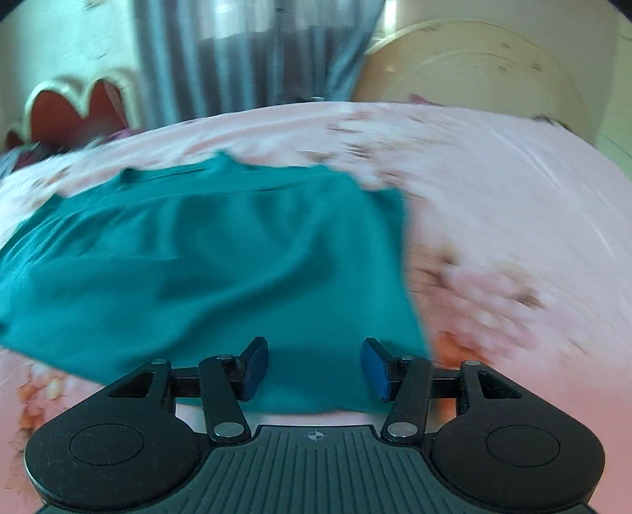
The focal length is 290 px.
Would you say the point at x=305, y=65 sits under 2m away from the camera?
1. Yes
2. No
1
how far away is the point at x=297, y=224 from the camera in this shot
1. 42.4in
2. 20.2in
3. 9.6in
3
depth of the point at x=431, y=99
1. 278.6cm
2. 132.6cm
2
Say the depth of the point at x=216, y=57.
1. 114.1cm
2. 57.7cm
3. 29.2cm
1
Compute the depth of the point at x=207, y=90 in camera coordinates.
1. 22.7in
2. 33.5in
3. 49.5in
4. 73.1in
3
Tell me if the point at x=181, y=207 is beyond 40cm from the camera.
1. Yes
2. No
2
